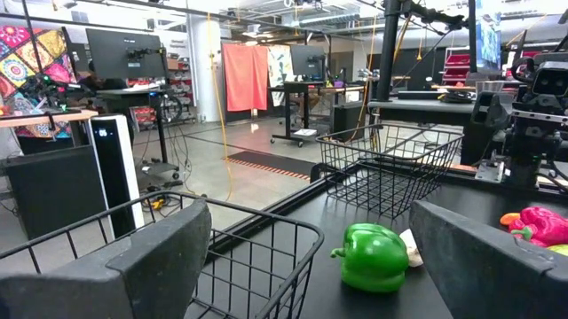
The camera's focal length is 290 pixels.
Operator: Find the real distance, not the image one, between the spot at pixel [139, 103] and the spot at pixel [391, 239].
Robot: 2.790 m
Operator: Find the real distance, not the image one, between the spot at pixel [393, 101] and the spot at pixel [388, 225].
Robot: 0.770 m
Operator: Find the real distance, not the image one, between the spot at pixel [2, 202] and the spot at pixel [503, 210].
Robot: 3.400 m
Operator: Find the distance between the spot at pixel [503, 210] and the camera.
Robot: 0.533 m
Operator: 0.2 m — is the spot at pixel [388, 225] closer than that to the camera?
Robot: no
